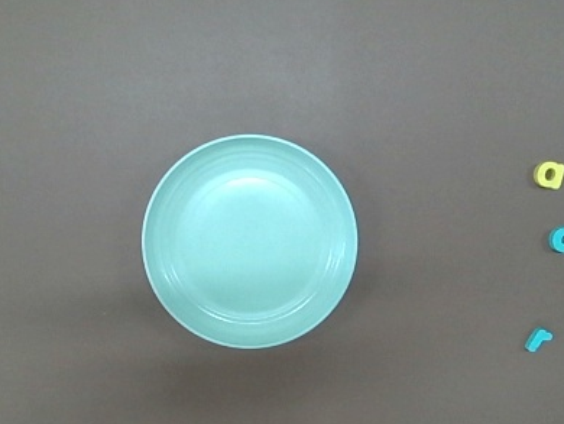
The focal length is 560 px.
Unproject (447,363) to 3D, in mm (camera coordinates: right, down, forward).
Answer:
(165, 152, 560)

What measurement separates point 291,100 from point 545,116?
0.24m

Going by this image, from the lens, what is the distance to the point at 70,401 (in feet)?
1.75

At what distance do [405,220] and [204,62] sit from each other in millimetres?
240

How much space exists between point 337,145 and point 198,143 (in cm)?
13.0

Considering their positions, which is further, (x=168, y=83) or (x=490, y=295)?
(x=490, y=295)

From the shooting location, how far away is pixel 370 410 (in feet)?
1.83

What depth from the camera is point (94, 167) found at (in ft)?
1.70

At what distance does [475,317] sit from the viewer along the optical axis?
56.0cm

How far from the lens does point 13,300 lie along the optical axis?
52.1cm

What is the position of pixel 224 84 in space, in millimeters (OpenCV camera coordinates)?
(-53, -116, 523)

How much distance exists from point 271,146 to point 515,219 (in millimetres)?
248

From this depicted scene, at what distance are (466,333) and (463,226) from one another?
10.7 cm

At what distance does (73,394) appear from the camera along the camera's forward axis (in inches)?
20.96

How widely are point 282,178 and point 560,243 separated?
10.93 inches

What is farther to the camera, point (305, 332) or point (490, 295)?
point (490, 295)

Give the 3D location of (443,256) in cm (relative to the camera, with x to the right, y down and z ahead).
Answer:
(15.6, 4.4, 55.3)

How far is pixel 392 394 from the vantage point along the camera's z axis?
21.96 inches

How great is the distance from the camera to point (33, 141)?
51.1 centimetres

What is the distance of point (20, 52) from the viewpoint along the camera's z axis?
0.50 meters
